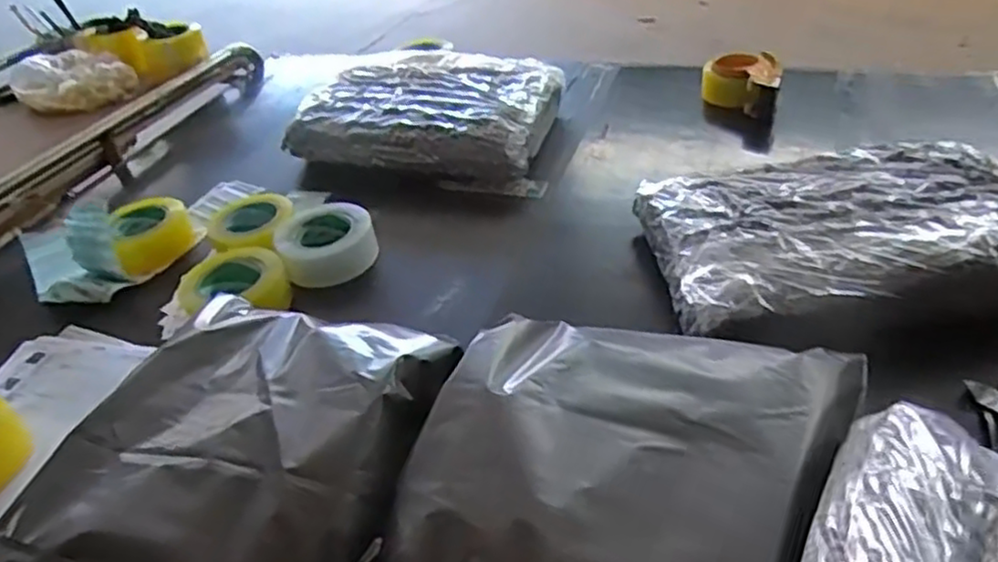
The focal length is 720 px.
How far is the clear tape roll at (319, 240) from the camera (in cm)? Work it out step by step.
Edges: (273, 244), (378, 244)
Physical size ≈ 13.6 cm
Apparent size = 378 − 273 = 105 px
Distance = focal length × physical size ÷ apparent size = 720 × 13.6 ÷ 105 = 93.3 cm
